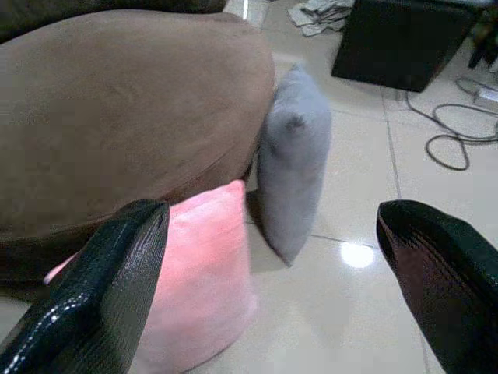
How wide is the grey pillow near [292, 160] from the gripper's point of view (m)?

0.139 metres

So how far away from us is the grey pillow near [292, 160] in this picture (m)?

0.590 metres

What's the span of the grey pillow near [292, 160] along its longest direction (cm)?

42.1 centimetres

